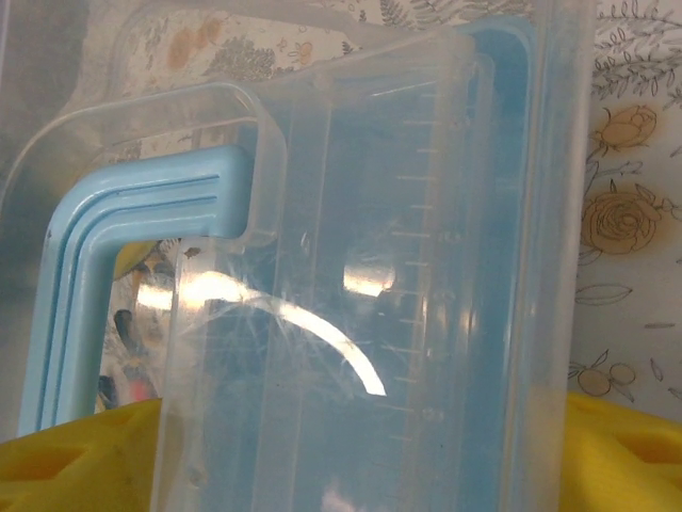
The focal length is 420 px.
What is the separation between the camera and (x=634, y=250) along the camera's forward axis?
0.546ft

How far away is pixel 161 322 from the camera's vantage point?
37.7cm

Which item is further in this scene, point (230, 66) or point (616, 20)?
point (230, 66)

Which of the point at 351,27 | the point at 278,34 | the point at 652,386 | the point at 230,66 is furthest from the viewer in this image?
the point at 230,66

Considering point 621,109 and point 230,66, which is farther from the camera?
point 230,66

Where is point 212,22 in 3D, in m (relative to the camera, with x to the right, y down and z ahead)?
(-0.119, -0.211, 0.374)

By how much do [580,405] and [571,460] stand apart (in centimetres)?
1.2

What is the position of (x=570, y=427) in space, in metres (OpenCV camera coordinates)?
(0.041, 0.031, 0.074)

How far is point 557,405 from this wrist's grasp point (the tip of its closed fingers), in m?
0.043

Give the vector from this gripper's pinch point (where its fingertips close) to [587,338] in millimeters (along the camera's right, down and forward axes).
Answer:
(101, -1, 80)

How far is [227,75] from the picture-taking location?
1.154 feet

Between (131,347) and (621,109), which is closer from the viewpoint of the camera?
(621,109)

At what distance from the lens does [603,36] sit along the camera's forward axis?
0.593 ft

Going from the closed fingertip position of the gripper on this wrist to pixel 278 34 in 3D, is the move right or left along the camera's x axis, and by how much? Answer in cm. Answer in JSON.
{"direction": "left", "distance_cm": 5.1}

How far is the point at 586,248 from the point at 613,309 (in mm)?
27

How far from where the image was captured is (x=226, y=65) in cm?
35.4

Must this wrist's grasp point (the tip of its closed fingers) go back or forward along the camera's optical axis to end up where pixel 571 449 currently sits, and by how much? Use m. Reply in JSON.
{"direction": "back", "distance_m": 0.021}

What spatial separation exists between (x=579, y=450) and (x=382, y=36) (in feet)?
0.826

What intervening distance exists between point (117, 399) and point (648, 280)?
0.447 meters

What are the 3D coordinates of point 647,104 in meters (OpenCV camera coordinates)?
(0.124, -0.062, 0.169)

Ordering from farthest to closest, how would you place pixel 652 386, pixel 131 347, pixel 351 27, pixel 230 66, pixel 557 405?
pixel 131 347, pixel 230 66, pixel 351 27, pixel 652 386, pixel 557 405

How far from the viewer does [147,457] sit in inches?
3.11

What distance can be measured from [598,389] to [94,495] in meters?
0.179

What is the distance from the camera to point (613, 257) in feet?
0.560

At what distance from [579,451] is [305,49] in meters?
0.297

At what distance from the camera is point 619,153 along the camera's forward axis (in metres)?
0.173

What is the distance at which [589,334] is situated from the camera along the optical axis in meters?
0.173
